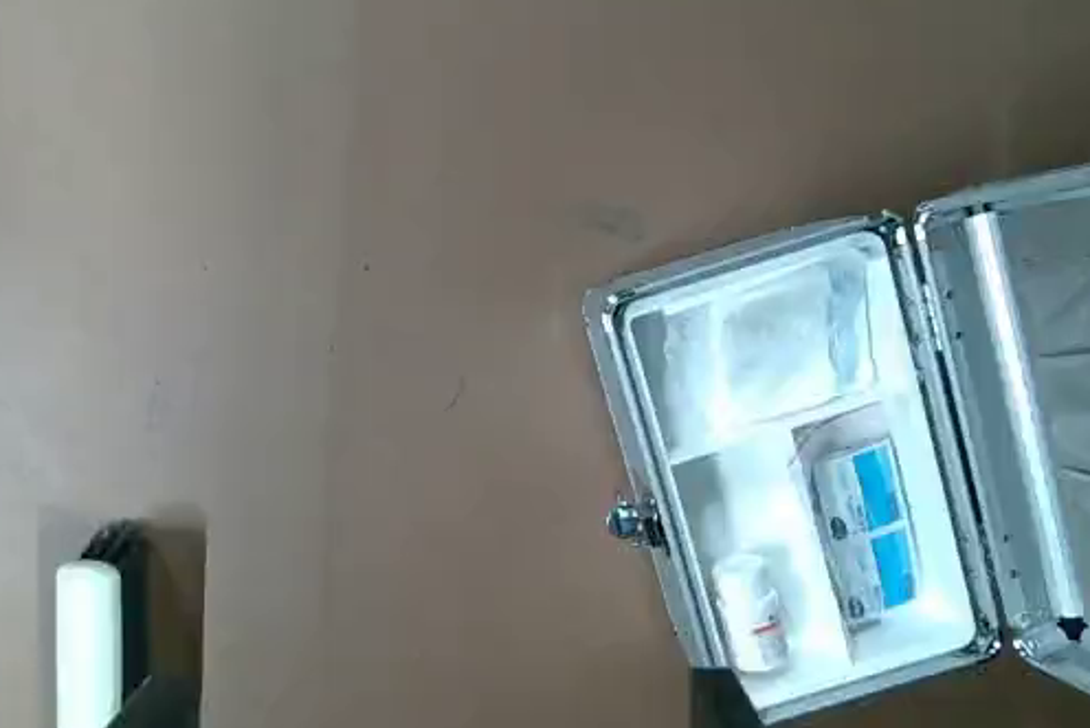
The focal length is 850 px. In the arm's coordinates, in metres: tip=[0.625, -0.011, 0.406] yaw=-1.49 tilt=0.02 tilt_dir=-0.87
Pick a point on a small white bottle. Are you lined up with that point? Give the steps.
Small white bottle: at (752, 610)
Where the gripper would land: (475, 400)
Offset right in the image ≈ 0.150 m
Offset up in the image ≈ -0.104 m
Image right, in the arm's axes = (cos(yaw), sin(yaw)) = (cos(-1.49), sin(-1.49)) = (0.081, -0.997)
Image up, in the arm's axes = (-sin(yaw), cos(yaw)) = (0.997, 0.081)
Move = offset right × image right + offset up × image up = 0.150 × (0.081, -0.997) + (-0.104) × (0.997, 0.081) = (-0.092, -0.158) m
New position = tip + move = (0.625, -0.011) + (-0.092, -0.158) = (0.533, -0.169) m
Distance to move = √((-0.092)² + (-0.158)²) = 0.183 m
Lined up (within 0.02 m)? 0.183 ≥ 0.02, so no
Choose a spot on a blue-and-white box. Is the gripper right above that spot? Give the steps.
Blue-and-white box: at (866, 528)
Where the gripper would land: (475, 400)
Offset right in the image ≈ 0.219 m
Offset up in the image ≈ -0.065 m
Image right, in the arm's axes = (cos(yaw), sin(yaw)) = (cos(-1.49), sin(-1.49)) = (0.081, -0.997)
Image up, in the arm's axes = (-sin(yaw), cos(yaw)) = (0.997, 0.081)
Move = offset right × image right + offset up × image up = 0.219 × (0.081, -0.997) + (-0.065) × (0.997, 0.081) = (-0.047, -0.224) m
New position = tip + move = (0.625, -0.011) + (-0.047, -0.224) = (0.578, -0.235) m
Distance to move = √((-0.047)² + (-0.224)²) = 0.229 m
Lined up (within 0.02 m)? 0.229 ≥ 0.02, so no
